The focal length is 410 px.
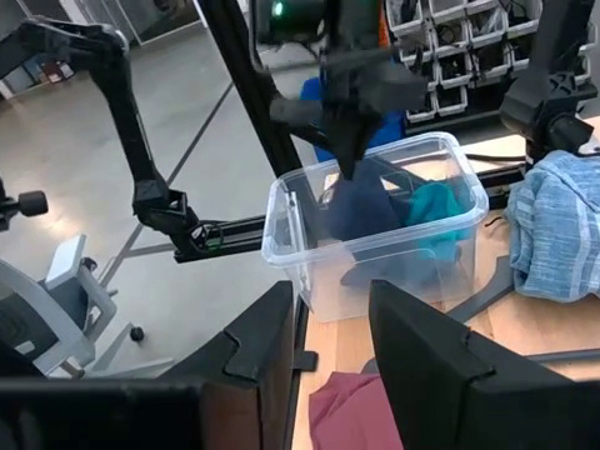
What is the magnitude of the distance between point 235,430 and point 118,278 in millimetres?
2606

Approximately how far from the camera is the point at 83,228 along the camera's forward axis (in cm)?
308.9

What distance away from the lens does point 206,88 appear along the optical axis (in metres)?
4.588

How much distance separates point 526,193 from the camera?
0.480 meters

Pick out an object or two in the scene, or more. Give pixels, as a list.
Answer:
- cloth (359, 206)

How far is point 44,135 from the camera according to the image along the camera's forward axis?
17.372 ft

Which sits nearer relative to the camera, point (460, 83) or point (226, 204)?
point (460, 83)

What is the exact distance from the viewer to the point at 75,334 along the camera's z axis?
1.230 m

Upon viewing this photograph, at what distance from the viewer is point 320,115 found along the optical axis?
0.409 meters

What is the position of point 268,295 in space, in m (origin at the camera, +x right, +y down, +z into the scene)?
(-0.007, 0.016, 0.093)

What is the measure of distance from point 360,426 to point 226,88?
14.323 ft

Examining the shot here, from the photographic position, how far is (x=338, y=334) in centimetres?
53.9

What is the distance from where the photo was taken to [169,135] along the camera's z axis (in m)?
3.872

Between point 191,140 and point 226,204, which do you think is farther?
point 191,140

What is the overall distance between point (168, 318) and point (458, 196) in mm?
1755

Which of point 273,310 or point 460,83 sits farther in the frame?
point 460,83

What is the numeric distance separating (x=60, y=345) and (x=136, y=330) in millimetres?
707

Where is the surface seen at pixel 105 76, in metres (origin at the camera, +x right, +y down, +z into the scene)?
(-0.279, -0.212, 0.568)
